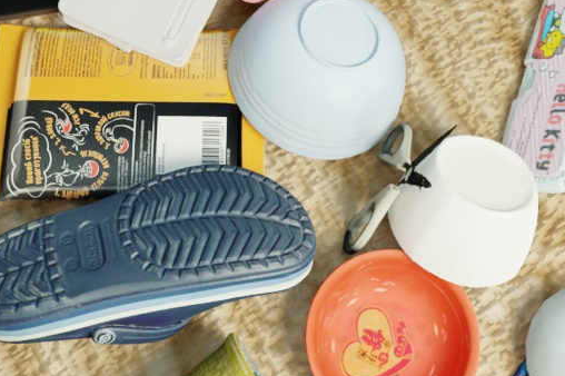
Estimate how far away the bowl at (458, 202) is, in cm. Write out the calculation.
Edge pixels: (501, 144), (436, 276)
Actual size: about 11.2 cm
Apparent size = sqrt((501 - 436)^2 + (276 - 144)^2) = 147 px
Focal length: about 1020 px
Depth = focal length * actual size / apparent size = 1020 * 11.2 / 147 = 77.7 cm
